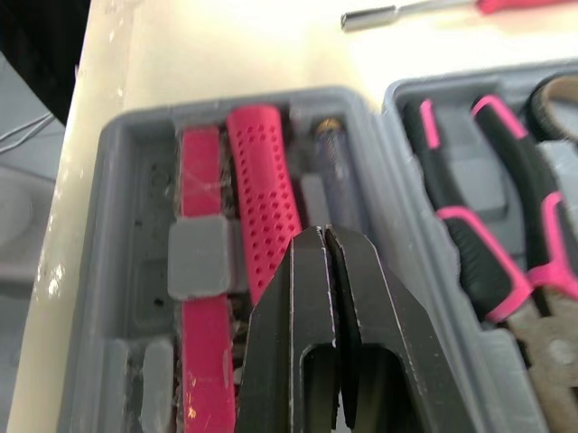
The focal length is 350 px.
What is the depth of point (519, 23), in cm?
20.6
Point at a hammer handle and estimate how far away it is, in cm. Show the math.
Location: (267, 207)
Edges: (239, 207), (294, 200)
Size in the image = √((294 − 239)² + (207 − 200)²) = 55 px
True size ≈ 2.3 cm
Distance from the camera = focal length × true size ÷ size in the image = 350 × 2.3 ÷ 55 = 14.6 cm
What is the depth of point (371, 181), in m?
0.146
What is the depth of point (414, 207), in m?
0.136
